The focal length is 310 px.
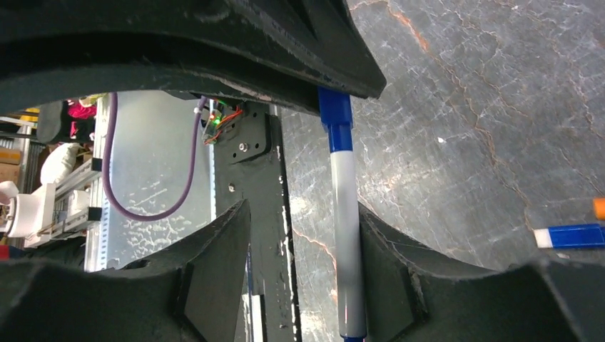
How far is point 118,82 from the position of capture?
0.280 feet

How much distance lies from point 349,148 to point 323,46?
38 millimetres

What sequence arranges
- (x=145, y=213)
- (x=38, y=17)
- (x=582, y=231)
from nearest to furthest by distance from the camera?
1. (x=38, y=17)
2. (x=582, y=231)
3. (x=145, y=213)

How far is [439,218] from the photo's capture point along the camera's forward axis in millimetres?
233

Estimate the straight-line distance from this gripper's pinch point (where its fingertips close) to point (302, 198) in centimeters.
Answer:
16.9

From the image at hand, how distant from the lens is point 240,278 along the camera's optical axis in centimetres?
12.2

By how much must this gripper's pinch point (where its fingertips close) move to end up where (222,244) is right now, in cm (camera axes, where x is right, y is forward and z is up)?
(-2.3, -5.5, -0.6)

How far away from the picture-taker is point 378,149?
0.895 feet

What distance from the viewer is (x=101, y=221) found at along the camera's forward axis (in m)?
0.629

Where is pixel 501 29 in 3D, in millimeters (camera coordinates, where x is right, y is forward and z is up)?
(148, 225, 105)

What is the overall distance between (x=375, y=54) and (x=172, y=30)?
0.829ft

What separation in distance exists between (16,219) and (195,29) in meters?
0.953

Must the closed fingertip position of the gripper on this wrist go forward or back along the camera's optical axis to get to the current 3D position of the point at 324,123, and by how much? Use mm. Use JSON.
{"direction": "back", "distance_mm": 30}

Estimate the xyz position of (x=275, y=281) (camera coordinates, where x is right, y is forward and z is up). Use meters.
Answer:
(-0.027, 0.325, -0.115)

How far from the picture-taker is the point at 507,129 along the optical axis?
0.214 metres

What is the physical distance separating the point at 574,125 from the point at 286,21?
0.204 meters

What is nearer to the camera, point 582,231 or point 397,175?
point 582,231

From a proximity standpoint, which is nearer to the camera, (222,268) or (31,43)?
(31,43)

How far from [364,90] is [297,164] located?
0.215 meters

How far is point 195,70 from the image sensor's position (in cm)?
9.2

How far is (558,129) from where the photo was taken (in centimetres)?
19.6

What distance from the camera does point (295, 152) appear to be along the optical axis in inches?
13.16

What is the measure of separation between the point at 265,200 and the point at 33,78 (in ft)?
0.945

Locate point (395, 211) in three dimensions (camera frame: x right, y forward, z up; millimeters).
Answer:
(78, 255, -33)

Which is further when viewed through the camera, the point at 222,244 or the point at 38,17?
the point at 222,244

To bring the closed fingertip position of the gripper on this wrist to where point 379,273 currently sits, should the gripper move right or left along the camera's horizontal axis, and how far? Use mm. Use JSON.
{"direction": "right", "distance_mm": 24}

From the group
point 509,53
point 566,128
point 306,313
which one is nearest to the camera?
point 566,128
